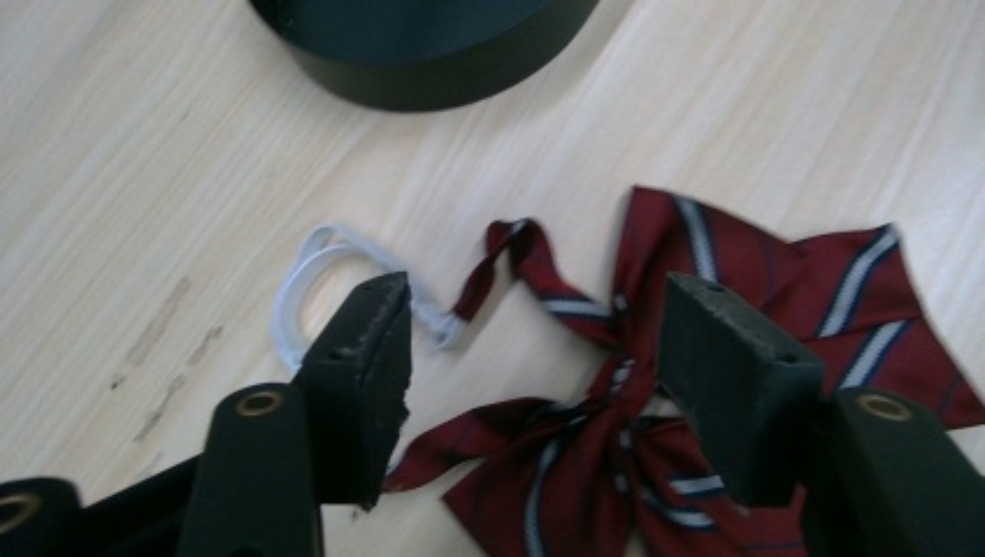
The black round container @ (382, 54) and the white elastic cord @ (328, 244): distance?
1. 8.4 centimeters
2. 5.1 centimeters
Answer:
1
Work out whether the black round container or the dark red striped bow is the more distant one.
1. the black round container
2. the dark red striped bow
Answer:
1
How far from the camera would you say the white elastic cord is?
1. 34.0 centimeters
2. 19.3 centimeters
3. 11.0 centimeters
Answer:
2
